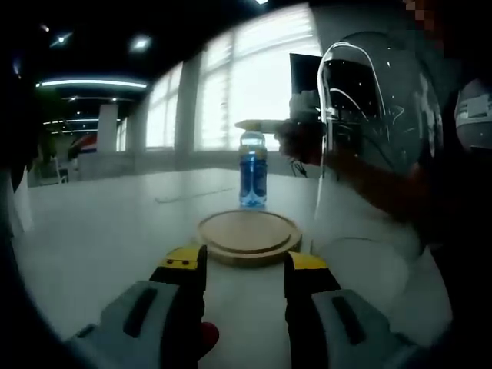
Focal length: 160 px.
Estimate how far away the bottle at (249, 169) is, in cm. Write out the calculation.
Real size ≈ 6.4 cm
Endpoints: (240, 169), (266, 169)
Size in pixels = 266 − 240 = 26 px
Depth = focal length × real size / size in pixels = 160 × 6.4 / 26 = 39.4 cm
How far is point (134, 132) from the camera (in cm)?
405.1
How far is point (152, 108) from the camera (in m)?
3.374
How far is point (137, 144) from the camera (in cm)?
410.9
